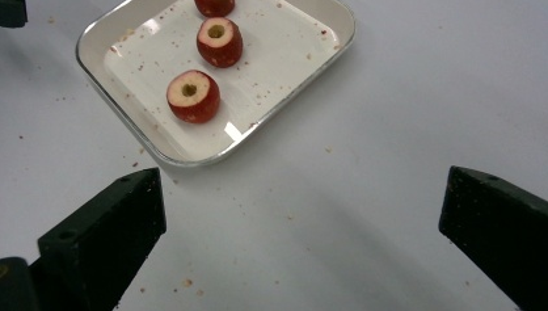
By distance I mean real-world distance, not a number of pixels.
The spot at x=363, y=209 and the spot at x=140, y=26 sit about 208 mm from each other.
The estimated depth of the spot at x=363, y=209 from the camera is 147 mm.
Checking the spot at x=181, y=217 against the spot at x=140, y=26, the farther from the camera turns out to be the spot at x=140, y=26.
